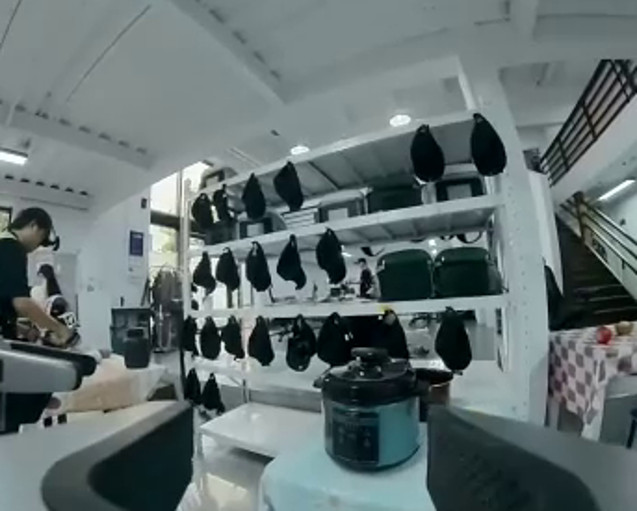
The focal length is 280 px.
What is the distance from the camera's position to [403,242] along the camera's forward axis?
183.7 centimetres

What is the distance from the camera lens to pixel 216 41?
153.2 centimetres

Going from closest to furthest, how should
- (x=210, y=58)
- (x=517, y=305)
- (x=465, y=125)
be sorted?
(x=517, y=305)
(x=465, y=125)
(x=210, y=58)

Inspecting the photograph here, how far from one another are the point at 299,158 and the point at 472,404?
1.45 m

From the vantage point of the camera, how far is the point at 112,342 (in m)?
3.60

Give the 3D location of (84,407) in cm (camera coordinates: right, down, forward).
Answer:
(-103.8, 66.5, 90.5)

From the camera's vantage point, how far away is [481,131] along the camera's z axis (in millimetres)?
1088

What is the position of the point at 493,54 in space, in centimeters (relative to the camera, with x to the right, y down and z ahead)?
(121.6, -140.7, 155.6)

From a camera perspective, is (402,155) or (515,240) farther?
(402,155)

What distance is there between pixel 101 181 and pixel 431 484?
460.6cm

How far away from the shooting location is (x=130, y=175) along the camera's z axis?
3225mm

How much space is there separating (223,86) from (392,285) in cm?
213.8

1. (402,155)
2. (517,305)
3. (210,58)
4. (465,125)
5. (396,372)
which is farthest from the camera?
(210,58)

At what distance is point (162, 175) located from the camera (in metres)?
3.17

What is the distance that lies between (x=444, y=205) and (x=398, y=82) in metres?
1.35

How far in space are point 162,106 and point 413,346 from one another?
3894 mm

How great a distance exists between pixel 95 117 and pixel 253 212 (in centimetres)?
221.2

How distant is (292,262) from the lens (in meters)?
1.44

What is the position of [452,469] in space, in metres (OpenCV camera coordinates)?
(0.040, 0.061, 0.064)

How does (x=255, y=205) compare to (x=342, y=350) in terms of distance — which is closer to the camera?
(x=342, y=350)

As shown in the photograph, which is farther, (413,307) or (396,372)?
(413,307)

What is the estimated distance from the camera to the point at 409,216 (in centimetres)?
125.7

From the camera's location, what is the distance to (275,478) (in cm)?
54.8
